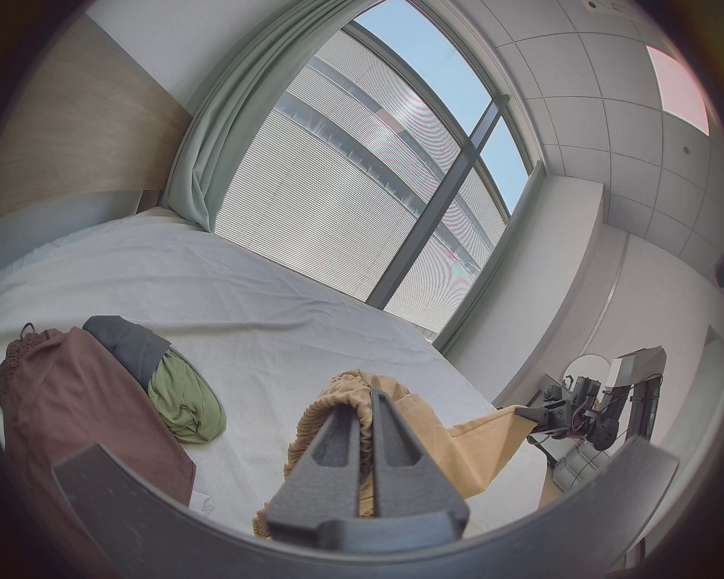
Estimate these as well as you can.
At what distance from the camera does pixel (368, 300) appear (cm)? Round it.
Approximately 167 centimetres.
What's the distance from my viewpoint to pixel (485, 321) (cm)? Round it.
Close to 187 centimetres.
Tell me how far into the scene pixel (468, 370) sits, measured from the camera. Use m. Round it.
About 1.82 metres.
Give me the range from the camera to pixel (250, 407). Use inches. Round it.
11 inches, roughly.
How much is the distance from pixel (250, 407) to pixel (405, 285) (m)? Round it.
Estimated: 1.47 metres.
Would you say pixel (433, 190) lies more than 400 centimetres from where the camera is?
No
